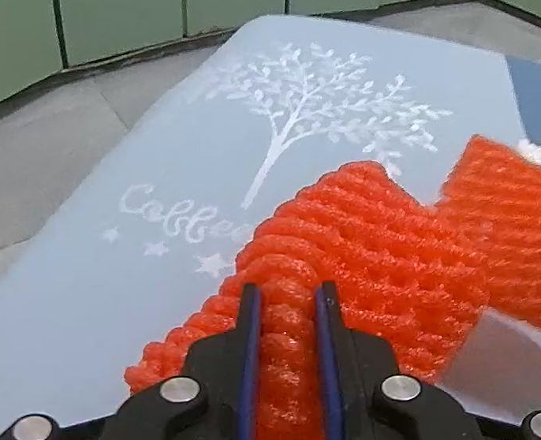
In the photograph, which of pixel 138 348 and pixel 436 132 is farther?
pixel 436 132

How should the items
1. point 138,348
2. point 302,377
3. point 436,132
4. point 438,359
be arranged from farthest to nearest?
point 436,132, point 138,348, point 438,359, point 302,377

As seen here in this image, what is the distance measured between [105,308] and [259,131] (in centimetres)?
16.3

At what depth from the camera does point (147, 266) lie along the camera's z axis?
228 mm

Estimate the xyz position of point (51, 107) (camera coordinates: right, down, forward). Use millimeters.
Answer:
(-679, -333, 1354)

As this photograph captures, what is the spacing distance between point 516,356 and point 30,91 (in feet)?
5.269

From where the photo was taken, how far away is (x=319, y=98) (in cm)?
35.3

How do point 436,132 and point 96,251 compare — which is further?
point 436,132

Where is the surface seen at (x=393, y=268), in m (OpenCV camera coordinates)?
(0.035, 0.014, 0.133)

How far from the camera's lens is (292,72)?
0.383m

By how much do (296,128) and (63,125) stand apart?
3.784 ft

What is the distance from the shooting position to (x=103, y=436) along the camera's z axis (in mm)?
65

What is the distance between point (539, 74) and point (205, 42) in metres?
1.448

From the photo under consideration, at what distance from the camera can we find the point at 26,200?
104.4cm

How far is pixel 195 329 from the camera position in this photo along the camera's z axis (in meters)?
0.119

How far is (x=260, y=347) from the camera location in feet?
0.365

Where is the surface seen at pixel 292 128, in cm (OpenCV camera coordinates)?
(1.5, -6.2, 32.3)

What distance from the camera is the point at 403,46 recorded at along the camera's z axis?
437 mm

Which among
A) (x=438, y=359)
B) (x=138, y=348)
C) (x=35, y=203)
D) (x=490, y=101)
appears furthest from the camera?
(x=35, y=203)

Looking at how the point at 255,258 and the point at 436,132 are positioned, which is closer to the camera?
the point at 255,258

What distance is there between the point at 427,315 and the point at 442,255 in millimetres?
20

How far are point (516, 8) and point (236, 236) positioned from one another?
260.3 cm

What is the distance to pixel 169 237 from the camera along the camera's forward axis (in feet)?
0.798
